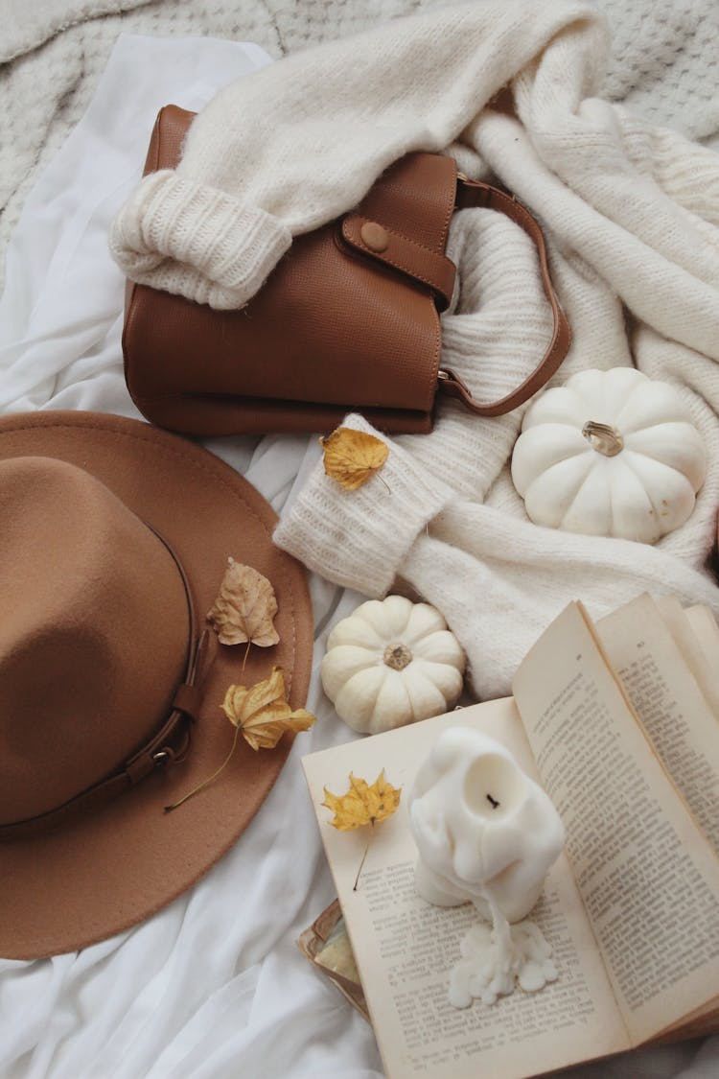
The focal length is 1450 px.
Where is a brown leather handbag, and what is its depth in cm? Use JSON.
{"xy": [323, 316], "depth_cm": 92.4}
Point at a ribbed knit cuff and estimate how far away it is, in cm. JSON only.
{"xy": [362, 519], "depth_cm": 93.0}
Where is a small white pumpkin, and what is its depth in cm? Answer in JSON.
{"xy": [609, 456], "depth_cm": 92.5}
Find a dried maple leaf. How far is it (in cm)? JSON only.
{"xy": [257, 719], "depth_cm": 89.2}
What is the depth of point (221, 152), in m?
0.917
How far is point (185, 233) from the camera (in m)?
0.884
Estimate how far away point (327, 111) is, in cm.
97.6
